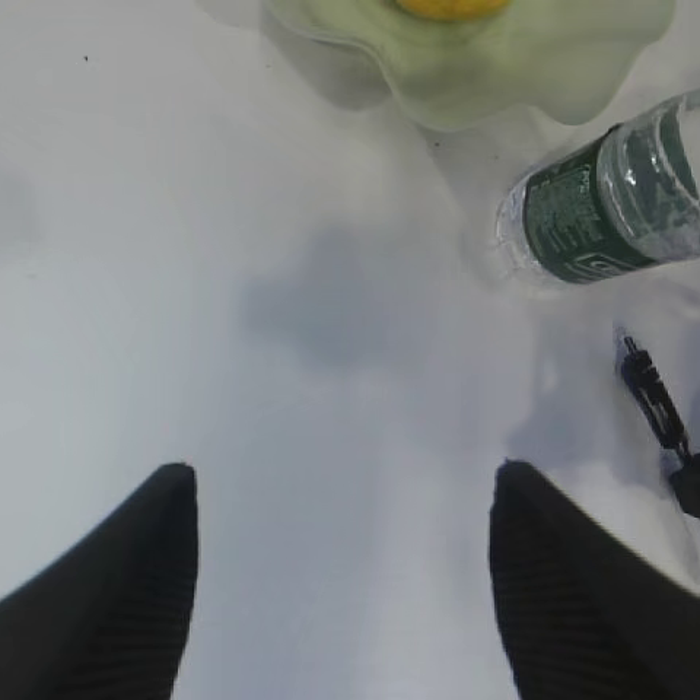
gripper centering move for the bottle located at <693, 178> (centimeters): right 12; up 3
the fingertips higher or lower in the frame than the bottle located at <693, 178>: lower
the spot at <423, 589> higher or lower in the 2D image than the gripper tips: lower
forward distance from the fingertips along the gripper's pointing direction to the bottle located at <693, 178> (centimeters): 15
